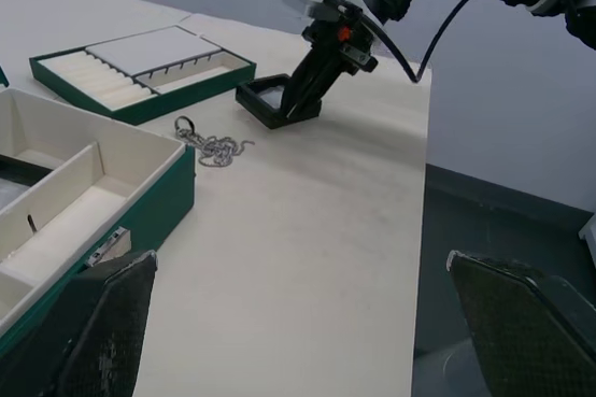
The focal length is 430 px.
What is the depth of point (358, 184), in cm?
39.0
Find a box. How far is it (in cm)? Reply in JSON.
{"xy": [133, 79], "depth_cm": 45.8}
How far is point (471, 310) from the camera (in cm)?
9.2
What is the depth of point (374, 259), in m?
0.320
